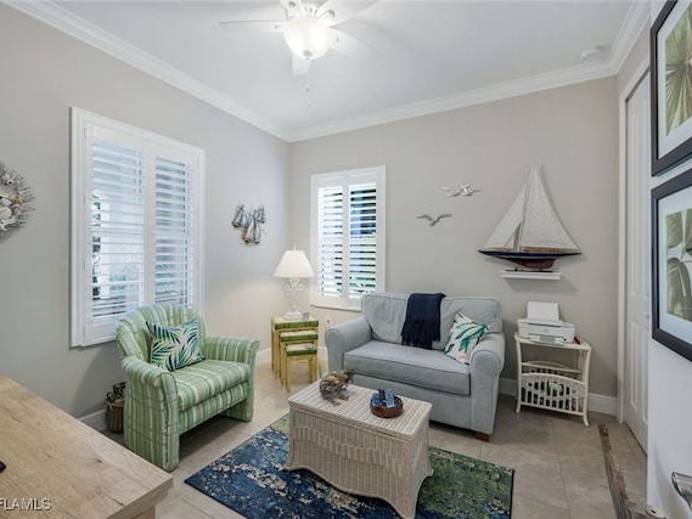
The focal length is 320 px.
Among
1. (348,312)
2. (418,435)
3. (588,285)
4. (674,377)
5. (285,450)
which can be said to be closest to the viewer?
(674,377)

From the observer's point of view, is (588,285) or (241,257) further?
(241,257)

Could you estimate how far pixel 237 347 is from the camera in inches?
105

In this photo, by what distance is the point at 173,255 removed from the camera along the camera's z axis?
3.01 meters

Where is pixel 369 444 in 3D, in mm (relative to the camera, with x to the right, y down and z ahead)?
(123, 972, 1698)

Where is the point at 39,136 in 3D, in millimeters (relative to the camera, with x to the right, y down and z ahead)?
(-2017, -808, 2205)

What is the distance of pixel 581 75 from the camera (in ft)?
8.89

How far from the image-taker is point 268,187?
4.02 metres

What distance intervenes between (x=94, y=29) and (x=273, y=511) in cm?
336

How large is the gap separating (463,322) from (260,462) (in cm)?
187

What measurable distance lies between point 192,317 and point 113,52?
2.16 metres

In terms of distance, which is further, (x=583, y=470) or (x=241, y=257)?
(x=241, y=257)

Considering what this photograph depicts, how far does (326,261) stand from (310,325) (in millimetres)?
940

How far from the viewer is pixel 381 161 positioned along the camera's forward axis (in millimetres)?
3706

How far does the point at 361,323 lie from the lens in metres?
3.18

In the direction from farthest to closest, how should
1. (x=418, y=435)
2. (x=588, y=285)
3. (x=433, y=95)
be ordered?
(x=433, y=95), (x=588, y=285), (x=418, y=435)

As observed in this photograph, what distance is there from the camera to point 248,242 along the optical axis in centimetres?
374

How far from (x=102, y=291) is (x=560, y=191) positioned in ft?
12.6

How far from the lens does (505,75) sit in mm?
2871

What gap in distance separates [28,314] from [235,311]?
169cm

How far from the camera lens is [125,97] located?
2.65 metres

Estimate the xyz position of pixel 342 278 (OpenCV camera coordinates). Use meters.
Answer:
(-0.04, 0.24, 3.97)

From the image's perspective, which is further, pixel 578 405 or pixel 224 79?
pixel 224 79
